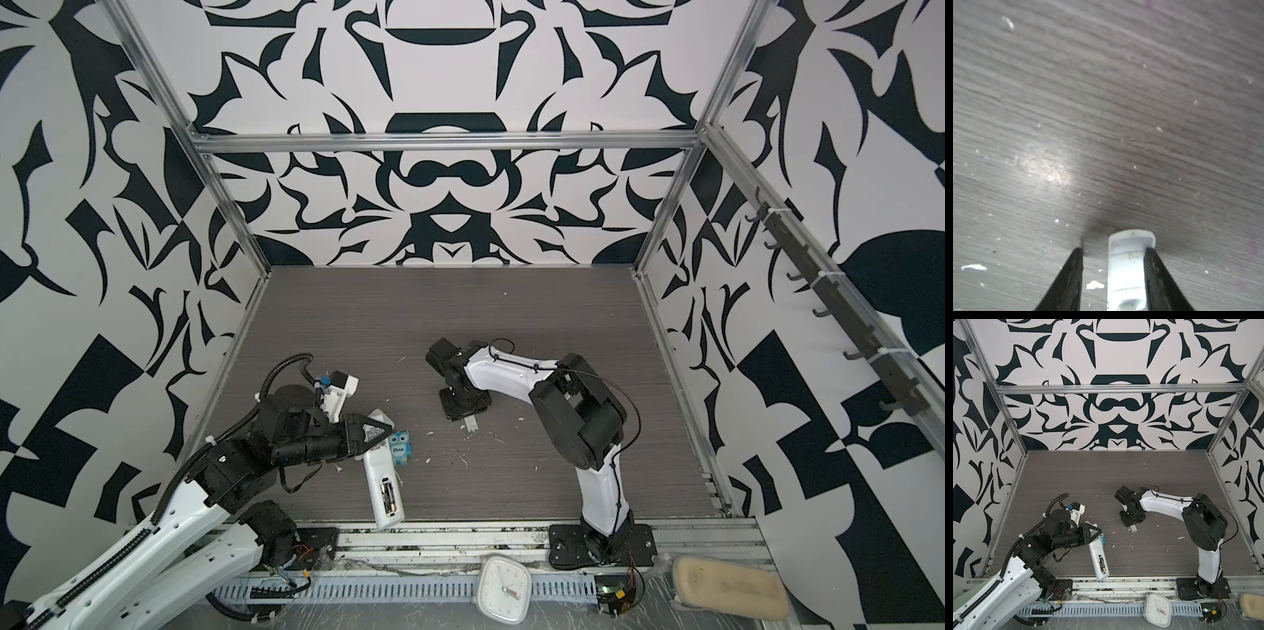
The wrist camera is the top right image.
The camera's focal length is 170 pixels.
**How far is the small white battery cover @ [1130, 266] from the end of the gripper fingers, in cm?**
about 1.0 cm

